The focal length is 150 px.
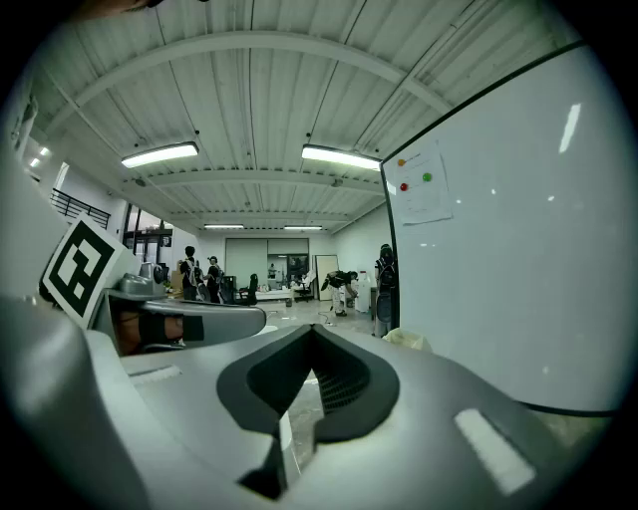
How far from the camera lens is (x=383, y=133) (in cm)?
155.9

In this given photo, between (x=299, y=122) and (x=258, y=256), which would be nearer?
(x=299, y=122)

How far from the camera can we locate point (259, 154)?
1858 mm

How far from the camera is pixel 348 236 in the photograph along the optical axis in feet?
16.18

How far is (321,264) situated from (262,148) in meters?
3.87

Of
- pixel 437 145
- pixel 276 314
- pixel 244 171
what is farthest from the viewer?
pixel 276 314

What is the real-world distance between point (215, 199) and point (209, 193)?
0.908ft

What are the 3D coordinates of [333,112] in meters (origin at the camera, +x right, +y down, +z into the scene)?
(0.175, -1.516, 1.273)

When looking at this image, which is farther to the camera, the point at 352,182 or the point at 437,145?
the point at 352,182

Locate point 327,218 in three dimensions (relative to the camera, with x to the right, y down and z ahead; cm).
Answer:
(30.3, -100.0, 439.3)

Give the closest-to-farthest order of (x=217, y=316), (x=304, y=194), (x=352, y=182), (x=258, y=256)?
(x=217, y=316), (x=352, y=182), (x=304, y=194), (x=258, y=256)

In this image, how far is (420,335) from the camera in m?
0.44

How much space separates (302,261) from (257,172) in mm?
3282

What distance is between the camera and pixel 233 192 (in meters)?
2.78

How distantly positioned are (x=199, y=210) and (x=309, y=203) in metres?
2.93

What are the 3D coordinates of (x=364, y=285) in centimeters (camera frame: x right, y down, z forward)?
(129.3, 90.9, 398.2)

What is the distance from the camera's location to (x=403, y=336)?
0.49m

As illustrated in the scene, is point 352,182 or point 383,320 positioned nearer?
point 383,320

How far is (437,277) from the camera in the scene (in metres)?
0.41

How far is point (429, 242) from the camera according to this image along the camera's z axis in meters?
0.44

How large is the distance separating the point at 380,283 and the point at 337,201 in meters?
2.30

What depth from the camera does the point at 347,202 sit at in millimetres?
3721

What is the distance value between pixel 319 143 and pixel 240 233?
12.676 feet
